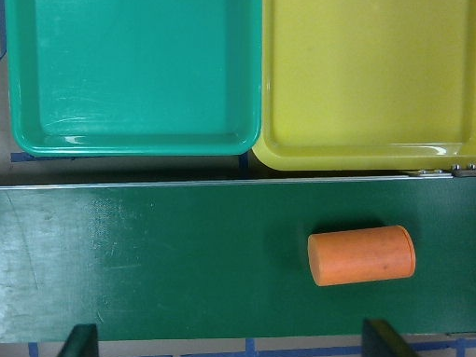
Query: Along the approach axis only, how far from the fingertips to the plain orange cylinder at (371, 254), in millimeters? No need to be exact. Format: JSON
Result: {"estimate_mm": 221}
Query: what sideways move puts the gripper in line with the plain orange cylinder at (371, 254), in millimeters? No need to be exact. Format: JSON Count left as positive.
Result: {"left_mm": -143}
